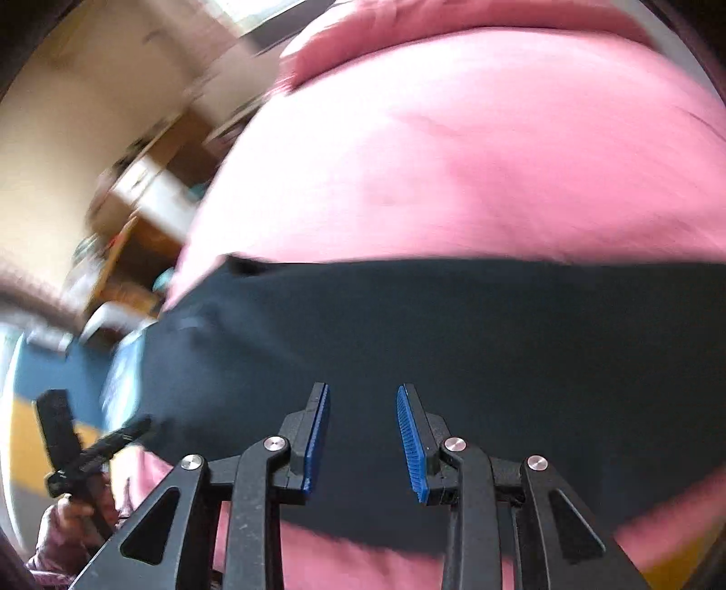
<question>Nearer to camera: pixel x=135, y=298, or pixel x=370, y=429?</question>
<answer>Going with pixel x=370, y=429.</answer>
<question>How far into the scene is pixel x=164, y=189, counting from the camera?</question>
<answer>The camera is 1.177 meters from pixel x=164, y=189.</answer>
<question>Could you estimate how far the pants at pixel x=454, y=327 is from the camera?</question>
<answer>0.171 meters or so.</answer>
<question>quick q: pixel x=367, y=160 under 0.2 meters from the cam?</question>
<answer>No.</answer>
<question>How much more remote from the camera is pixel x=300, y=246 than pixel x=542, y=170?</question>
<answer>Pixel x=300, y=246 is 0.097 meters farther back.</answer>
<question>How far is pixel x=551, y=200 from me, looking through this camera?</question>
<answer>Pixel x=551, y=200 sits about 0.189 meters away.</answer>
<question>How far do you reckon pixel x=164, y=189 is from the pants at pixel x=454, y=327?</question>
<answer>1.710 meters</answer>
<question>Give the 3D distance separating pixel x=542, y=170 and pixel x=367, y=160.</question>
<answer>I'd say 0.211 meters.</answer>
